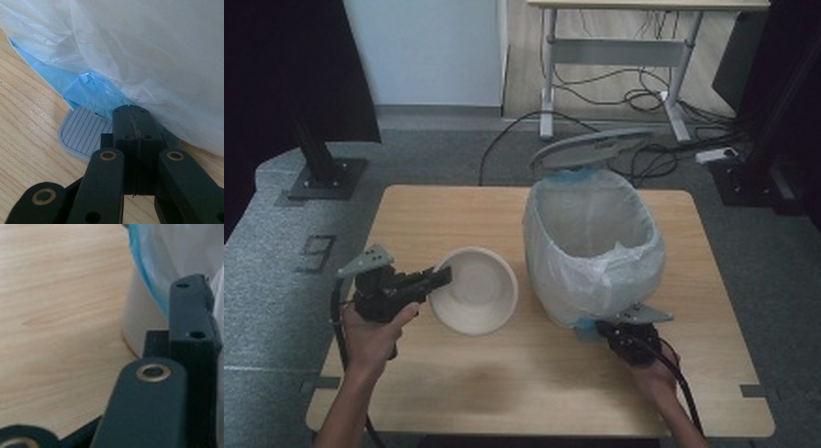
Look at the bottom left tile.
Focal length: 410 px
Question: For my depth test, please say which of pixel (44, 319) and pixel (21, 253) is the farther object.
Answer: Pixel (21, 253).

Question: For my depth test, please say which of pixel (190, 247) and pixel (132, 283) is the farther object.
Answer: Pixel (132, 283).

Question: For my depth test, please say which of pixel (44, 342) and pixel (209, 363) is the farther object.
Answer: Pixel (44, 342).

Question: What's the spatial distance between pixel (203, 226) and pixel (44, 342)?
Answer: 0.193m.

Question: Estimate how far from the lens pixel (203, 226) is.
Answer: 0.260m.

